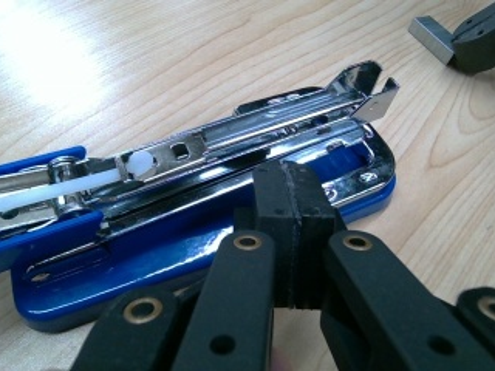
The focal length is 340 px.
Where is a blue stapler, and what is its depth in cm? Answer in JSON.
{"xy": [62, 231], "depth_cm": 8.2}
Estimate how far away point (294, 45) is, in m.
0.186
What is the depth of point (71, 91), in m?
0.152
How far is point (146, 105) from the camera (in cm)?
15.1
